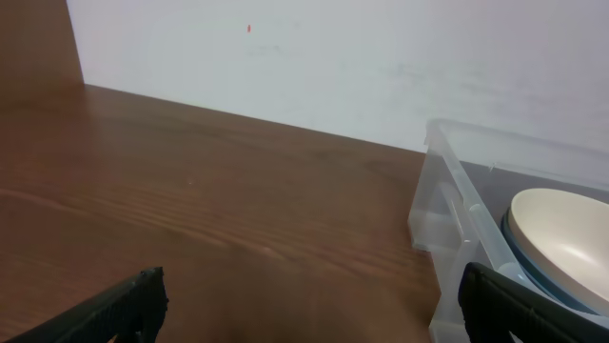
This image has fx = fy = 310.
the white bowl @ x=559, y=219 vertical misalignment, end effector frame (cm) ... down 11.9
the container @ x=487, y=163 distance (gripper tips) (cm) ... 36.6
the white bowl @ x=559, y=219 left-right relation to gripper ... right
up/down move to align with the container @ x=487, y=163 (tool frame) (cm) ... down 8.6
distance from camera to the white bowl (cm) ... 32.9
